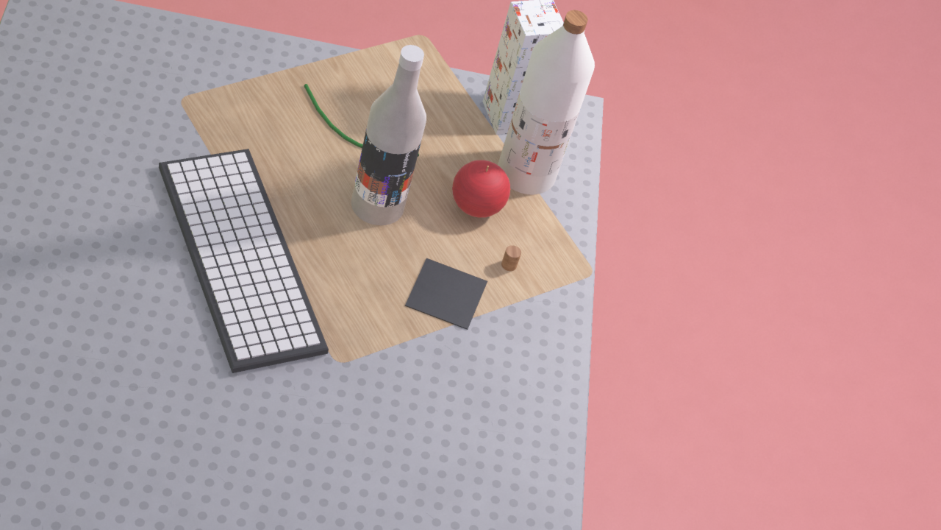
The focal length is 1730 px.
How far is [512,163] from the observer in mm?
2487

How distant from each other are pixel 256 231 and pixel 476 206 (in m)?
0.309

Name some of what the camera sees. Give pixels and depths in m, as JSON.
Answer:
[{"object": "keyboard", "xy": [242, 260], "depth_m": 2.320}, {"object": "bottle", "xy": [391, 145], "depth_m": 2.300}]

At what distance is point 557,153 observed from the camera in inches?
96.90

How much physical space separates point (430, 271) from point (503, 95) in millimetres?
309

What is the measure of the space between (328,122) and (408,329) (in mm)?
376

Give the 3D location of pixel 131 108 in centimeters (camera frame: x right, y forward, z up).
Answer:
(-48.5, 247.5, 22.3)

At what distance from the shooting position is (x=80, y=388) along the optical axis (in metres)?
2.169

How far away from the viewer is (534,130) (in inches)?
95.22

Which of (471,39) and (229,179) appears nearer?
(229,179)

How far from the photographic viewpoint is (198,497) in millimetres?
2105

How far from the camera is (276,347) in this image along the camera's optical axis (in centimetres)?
224.4

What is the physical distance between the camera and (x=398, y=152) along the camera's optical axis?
7.579ft

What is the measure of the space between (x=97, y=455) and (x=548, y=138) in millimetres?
763

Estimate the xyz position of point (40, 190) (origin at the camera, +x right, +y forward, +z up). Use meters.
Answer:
(-0.583, 2.352, 0.101)

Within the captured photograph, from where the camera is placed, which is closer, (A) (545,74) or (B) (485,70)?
(A) (545,74)

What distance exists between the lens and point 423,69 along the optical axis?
8.650 feet

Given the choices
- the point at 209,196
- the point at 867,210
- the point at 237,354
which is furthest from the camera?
the point at 867,210
